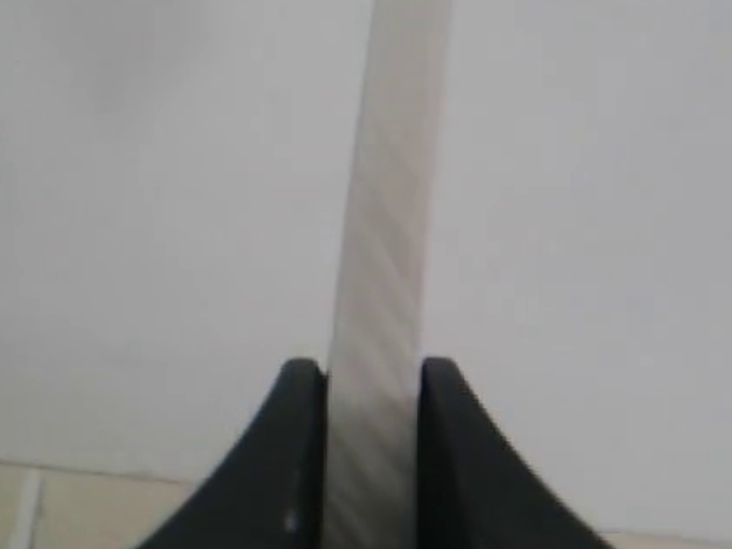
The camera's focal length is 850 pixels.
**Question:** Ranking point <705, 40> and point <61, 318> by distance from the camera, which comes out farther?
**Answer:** point <61, 318>

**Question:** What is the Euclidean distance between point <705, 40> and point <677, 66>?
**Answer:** 2.1 cm

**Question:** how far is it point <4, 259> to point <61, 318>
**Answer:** 6.7 cm

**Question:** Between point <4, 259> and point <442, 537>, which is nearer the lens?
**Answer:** point <442, 537>

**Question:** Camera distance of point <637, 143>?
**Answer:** 54.0 cm

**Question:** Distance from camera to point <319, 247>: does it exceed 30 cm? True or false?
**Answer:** true

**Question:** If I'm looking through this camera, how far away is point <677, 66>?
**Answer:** 50.2 cm

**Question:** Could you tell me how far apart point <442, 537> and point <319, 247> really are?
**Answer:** 52.8 cm

